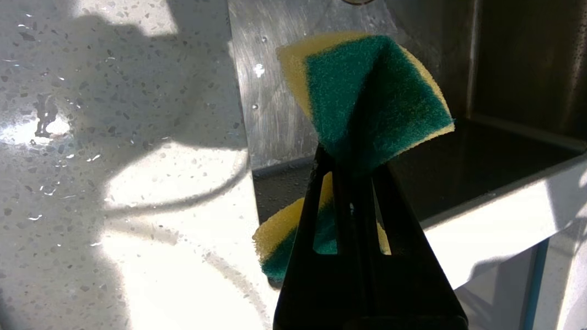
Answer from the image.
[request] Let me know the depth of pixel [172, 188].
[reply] Its depth is about 23.0 cm.
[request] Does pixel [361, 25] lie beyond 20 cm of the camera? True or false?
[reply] true
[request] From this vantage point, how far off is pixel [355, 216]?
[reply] I'd estimate 9.3 cm.
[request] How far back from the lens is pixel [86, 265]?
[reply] 22.2 cm or so.
